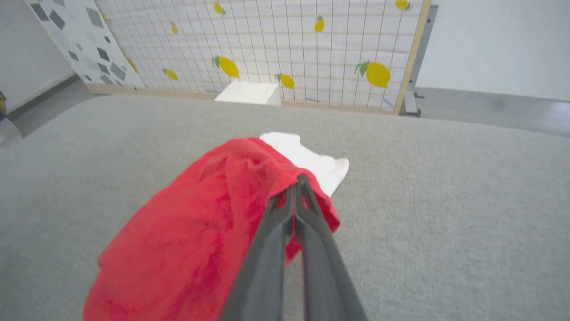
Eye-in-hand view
Question: For my depth test, please say which of the spot at (144, 61) and the spot at (513, 126) is the farther object.
Answer: spot at (144, 61)

Question: Which is closer to where the photo was taken from, the spot at (344, 208) or the spot at (411, 277)?
Answer: spot at (411, 277)

Question: The spot at (469, 112) — depth in centimetres? Leave out the unit.
Answer: 87.6

Question: How long would a straight line from the spot at (144, 61) to the spot at (411, 277) be in centimetres? Leave out the unit.
Answer: 132.8

Question: Camera distance of the spot at (518, 226) in centimetres? Leave out the unit.
Answer: 19.4

Question: What is the distance between the camera and the spot at (256, 62) in centimetres? Leave out the unit.
Answer: 87.8

Question: How long would a straight line from the spot at (344, 208) to the spot at (469, 112) be in centimetres? Leave out the unit.
Answer: 98.3

